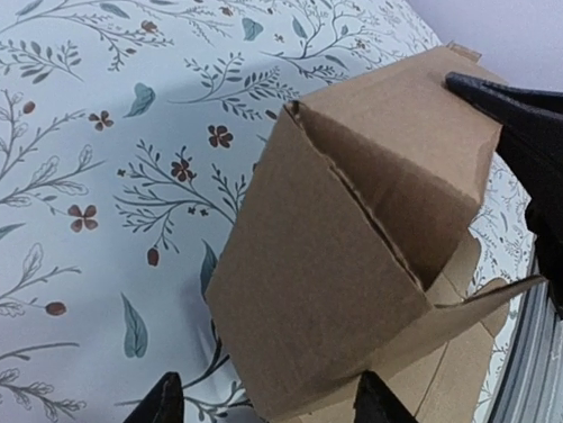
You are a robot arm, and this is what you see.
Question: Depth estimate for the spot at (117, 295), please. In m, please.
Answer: 0.148 metres

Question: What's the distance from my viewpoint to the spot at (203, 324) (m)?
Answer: 0.164 metres

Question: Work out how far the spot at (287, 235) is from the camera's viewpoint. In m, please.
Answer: 0.100 metres

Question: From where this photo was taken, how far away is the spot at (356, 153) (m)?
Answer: 0.081 metres

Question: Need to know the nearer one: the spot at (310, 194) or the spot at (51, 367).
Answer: the spot at (310, 194)

